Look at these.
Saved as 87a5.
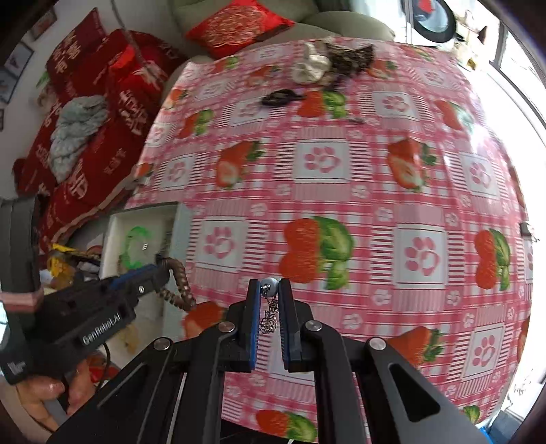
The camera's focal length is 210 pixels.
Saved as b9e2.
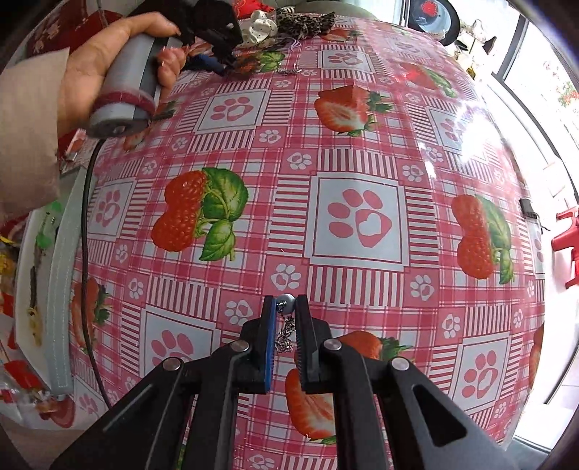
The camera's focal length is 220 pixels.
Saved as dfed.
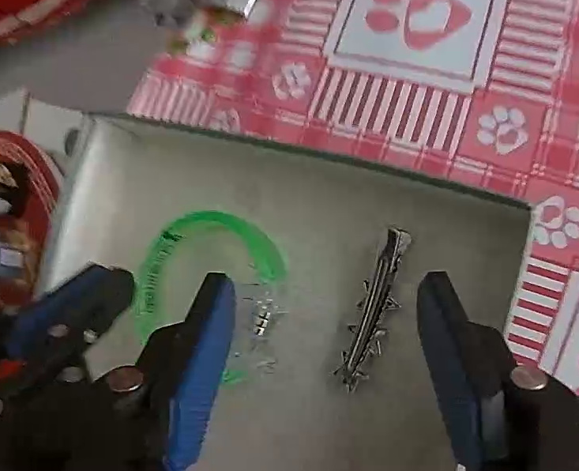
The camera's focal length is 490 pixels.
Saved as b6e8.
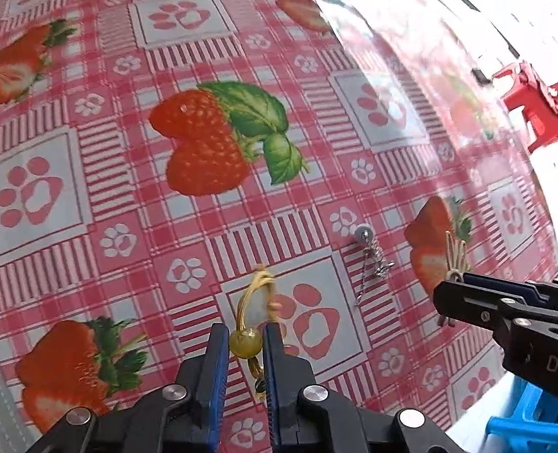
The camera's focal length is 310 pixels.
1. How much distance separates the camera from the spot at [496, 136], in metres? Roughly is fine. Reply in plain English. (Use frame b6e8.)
The spot at [496, 136] lies at roughly 0.28 m from the camera.
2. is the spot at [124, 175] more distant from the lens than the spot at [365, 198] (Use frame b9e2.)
yes
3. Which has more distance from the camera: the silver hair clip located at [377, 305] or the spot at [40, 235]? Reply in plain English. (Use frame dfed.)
Of the spot at [40, 235] and the silver hair clip located at [377, 305], the more distant from the viewpoint is the spot at [40, 235].
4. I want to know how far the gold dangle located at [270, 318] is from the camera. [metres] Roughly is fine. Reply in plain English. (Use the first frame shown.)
As far as I can tell, the gold dangle located at [270, 318] is 0.13 m from the camera.
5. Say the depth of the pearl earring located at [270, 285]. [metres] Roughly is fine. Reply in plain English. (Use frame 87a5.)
From the lens, the pearl earring located at [270, 285] is about 0.12 m away.
